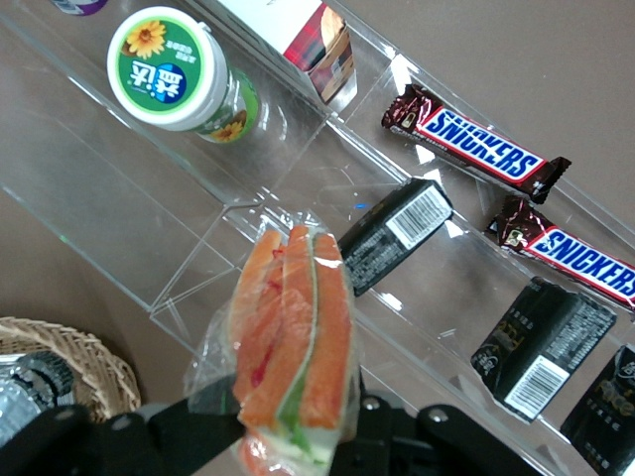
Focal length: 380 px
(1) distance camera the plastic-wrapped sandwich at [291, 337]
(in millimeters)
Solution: 112 millimeters
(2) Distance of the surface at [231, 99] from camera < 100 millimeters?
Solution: no
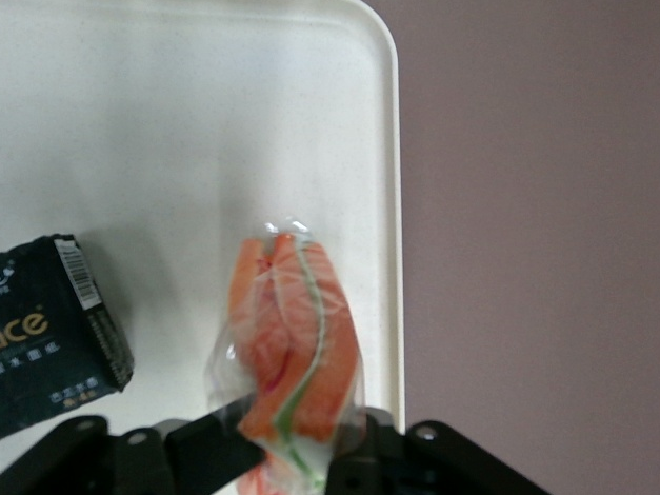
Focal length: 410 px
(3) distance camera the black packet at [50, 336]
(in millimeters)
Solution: 156 millimeters
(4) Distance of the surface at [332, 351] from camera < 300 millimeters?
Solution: yes
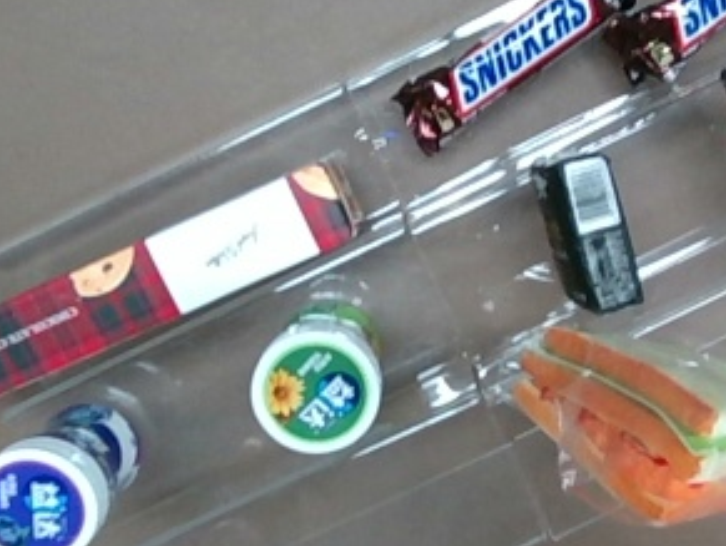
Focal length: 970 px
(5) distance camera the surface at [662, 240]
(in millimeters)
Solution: 564 millimeters
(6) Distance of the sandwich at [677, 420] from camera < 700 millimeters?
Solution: yes
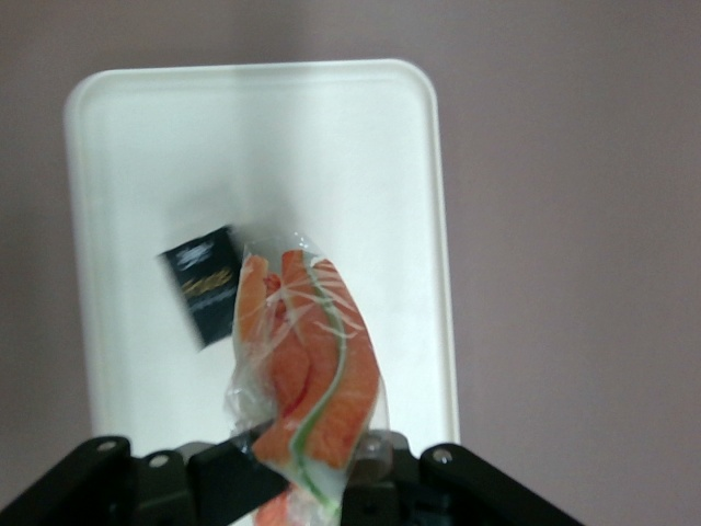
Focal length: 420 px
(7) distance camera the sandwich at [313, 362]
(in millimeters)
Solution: 122 millimeters
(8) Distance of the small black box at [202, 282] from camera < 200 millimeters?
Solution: no
